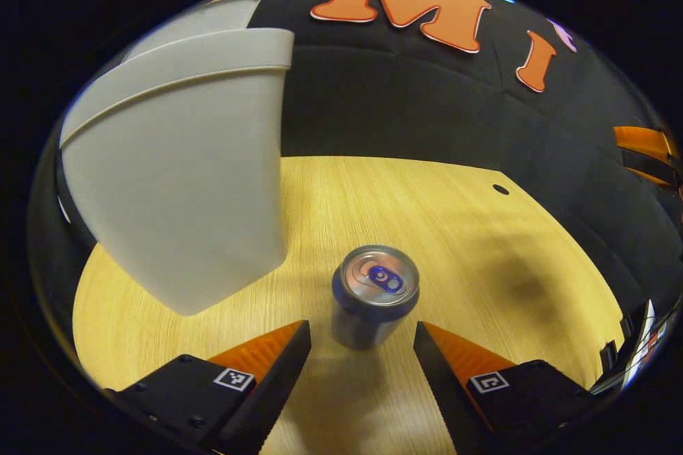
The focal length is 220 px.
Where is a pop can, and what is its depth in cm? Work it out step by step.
Position in the image: (375, 282)
Endpoints: (334, 297), (418, 297)
Apparent size = 418 − 334 = 84 px
Real size ≈ 5.7 cm
Distance = focal length × real size ÷ apparent size = 220 × 5.7 ÷ 84 = 14.9 cm
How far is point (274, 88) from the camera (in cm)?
12.7
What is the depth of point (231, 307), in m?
0.221
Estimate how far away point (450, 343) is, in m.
0.110
